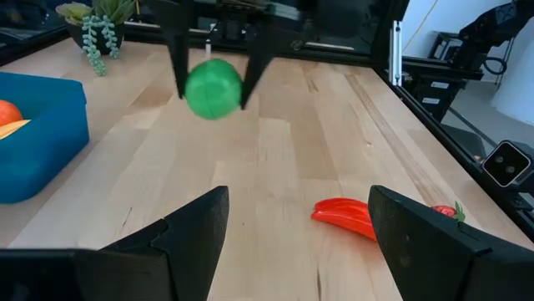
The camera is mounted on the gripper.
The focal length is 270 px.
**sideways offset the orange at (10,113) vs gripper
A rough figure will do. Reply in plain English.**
Roughly 11 inches left for the orange at (10,113).

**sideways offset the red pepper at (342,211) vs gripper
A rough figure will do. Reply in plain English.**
Roughly 2 inches right for the red pepper at (342,211).

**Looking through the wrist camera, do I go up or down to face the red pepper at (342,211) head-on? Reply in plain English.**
Direction: down.

